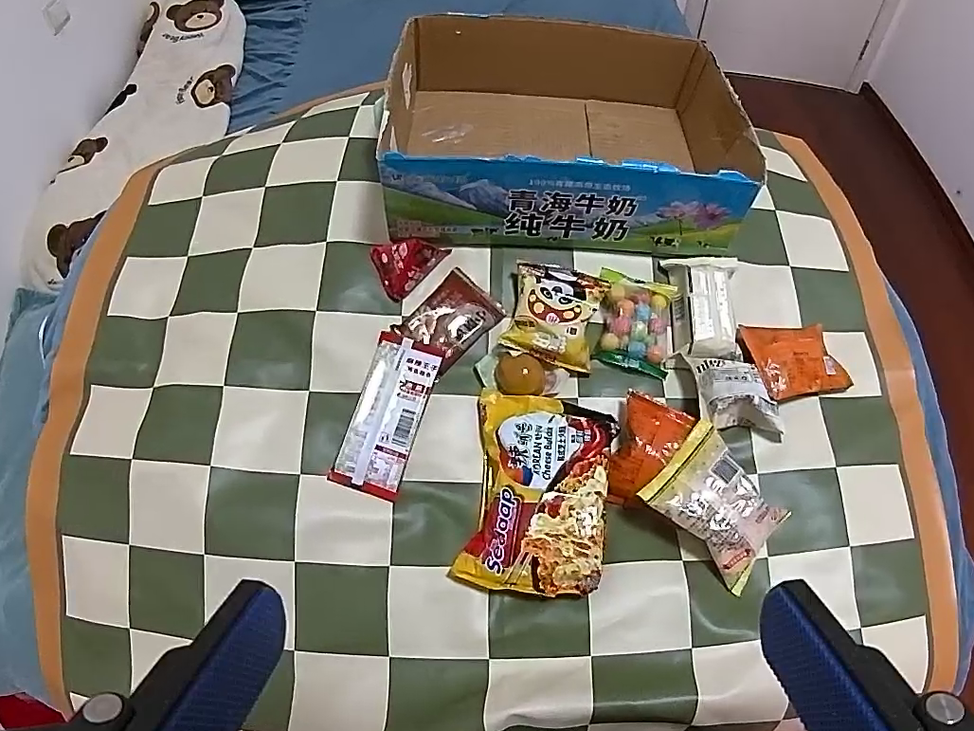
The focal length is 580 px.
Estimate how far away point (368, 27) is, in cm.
123.4
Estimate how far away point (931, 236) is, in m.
1.604
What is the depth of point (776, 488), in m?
0.470
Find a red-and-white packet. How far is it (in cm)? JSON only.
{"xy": [402, 375], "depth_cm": 48.0}
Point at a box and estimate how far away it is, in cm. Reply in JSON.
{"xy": [523, 132], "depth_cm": 58.3}
